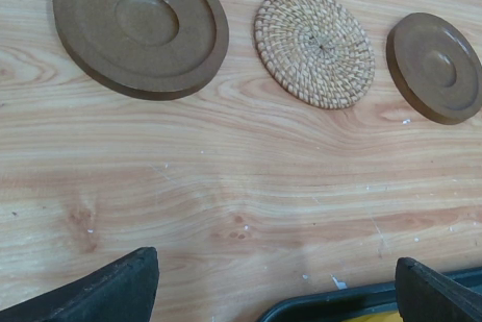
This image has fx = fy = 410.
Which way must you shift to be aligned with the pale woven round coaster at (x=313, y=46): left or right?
Right.
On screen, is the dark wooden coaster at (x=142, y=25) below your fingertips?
No.
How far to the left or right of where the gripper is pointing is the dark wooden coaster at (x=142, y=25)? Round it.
9 cm left.
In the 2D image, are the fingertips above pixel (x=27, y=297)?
Yes.
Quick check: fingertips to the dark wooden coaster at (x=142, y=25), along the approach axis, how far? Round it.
18 cm.
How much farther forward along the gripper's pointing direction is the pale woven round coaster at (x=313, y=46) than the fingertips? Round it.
22 cm.
